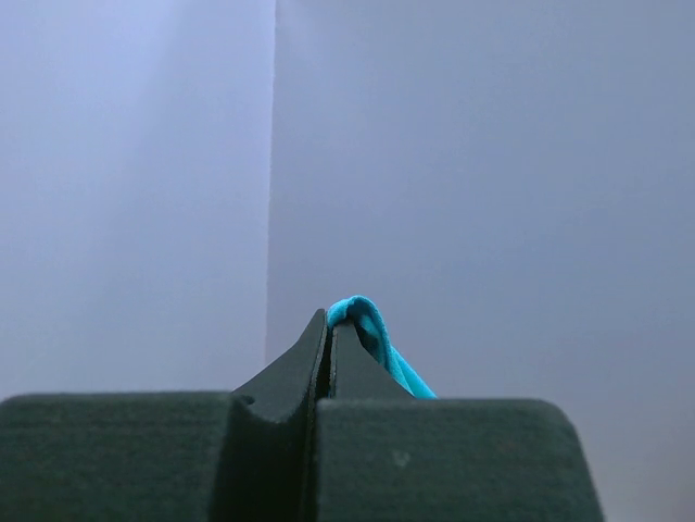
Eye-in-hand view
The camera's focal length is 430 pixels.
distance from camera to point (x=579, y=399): 78.7 cm
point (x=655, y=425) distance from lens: 77.4 cm
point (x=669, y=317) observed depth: 71.9 cm
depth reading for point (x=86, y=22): 42.2 cm
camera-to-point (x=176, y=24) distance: 52.4 cm
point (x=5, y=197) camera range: 37.3 cm
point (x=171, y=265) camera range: 57.7 cm
